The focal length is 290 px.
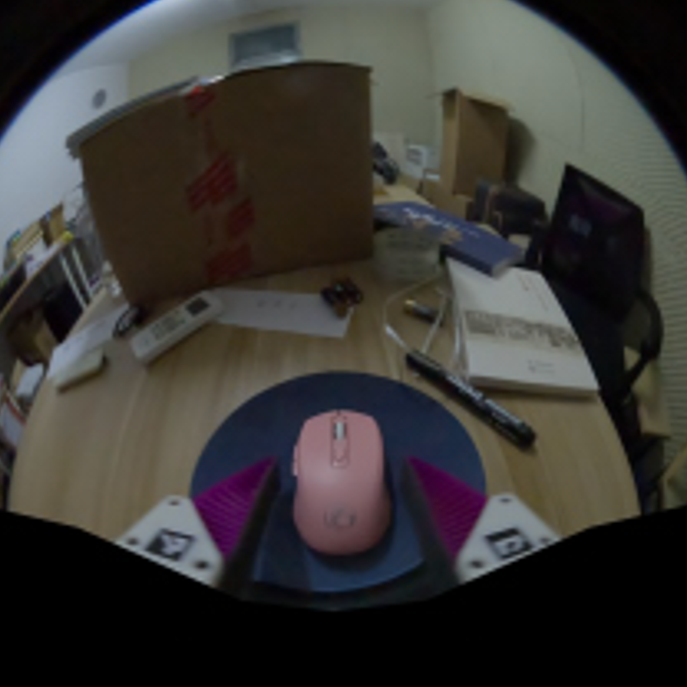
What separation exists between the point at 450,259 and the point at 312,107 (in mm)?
299

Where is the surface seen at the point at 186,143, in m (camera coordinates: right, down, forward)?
(-0.192, -0.251, 0.251)

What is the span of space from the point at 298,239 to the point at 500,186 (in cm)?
149.2

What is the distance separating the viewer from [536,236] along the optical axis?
90.5 centimetres

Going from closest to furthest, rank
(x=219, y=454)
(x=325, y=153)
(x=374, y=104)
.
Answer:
1. (x=219, y=454)
2. (x=325, y=153)
3. (x=374, y=104)

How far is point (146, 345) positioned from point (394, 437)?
301 millimetres

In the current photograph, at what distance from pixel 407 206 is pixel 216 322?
1.578 ft

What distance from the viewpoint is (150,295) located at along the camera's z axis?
1.248ft

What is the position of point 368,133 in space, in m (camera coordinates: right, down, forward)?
(0.035, -0.280, 0.309)

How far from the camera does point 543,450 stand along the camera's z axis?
198 millimetres

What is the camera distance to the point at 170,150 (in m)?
0.249

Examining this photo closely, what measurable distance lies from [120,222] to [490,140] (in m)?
2.072

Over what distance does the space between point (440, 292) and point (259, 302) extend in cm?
24.3

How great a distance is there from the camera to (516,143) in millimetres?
1369

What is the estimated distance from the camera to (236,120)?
0.824 ft

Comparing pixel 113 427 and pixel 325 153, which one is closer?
pixel 113 427

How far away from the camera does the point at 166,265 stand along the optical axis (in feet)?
1.175

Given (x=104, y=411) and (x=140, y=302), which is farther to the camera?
(x=140, y=302)

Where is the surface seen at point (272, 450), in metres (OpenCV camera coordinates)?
(-0.056, 0.085, 0.213)

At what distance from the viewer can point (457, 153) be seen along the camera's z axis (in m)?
1.487

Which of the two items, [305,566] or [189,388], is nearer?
[305,566]

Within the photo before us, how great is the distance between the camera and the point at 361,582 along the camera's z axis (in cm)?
13.5

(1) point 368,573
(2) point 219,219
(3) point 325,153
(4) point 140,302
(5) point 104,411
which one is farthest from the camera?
(4) point 140,302
